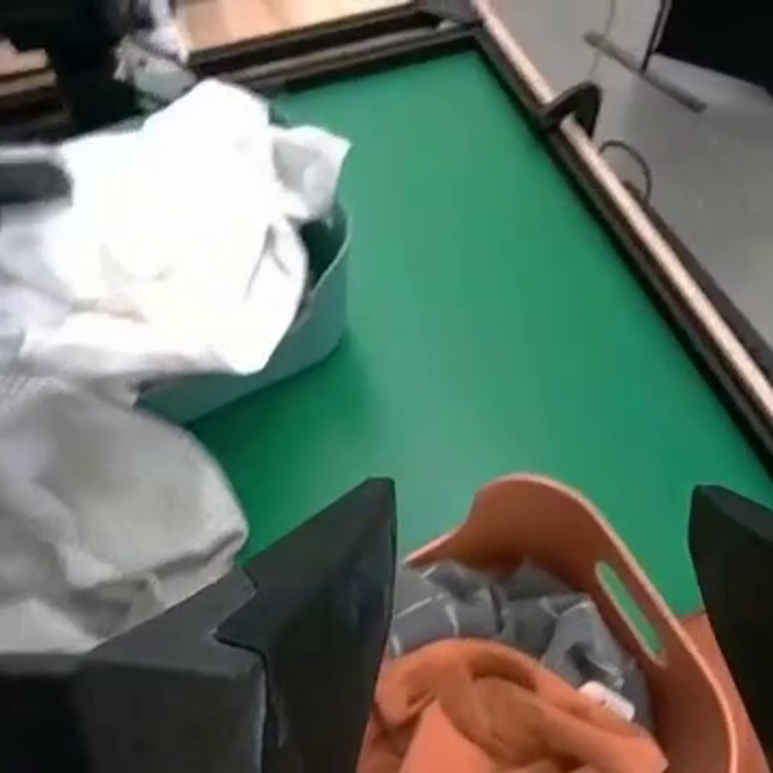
Prompt: Where would you grab the orange basket at (533, 522), its right or left side, to pull it in toward the middle of the image?
Response: Left

Prompt: Is the orange basket at (533, 522) closest to the left or right edge of the photo?
Response: Right

